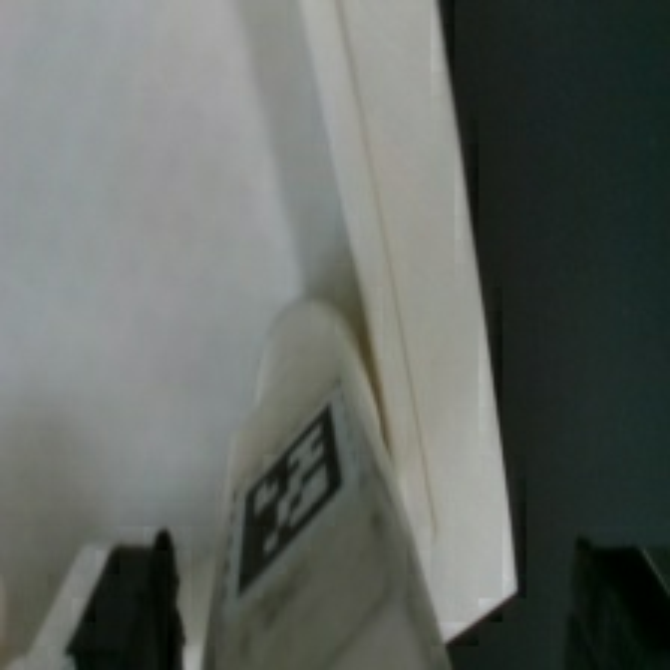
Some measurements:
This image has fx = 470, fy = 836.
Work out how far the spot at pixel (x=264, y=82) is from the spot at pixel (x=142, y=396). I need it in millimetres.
62 mm
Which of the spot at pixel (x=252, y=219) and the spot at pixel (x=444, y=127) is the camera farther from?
The spot at pixel (x=252, y=219)
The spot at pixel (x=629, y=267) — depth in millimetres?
156 mm
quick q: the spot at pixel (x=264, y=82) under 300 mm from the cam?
Yes
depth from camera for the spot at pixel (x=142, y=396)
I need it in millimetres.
139 mm
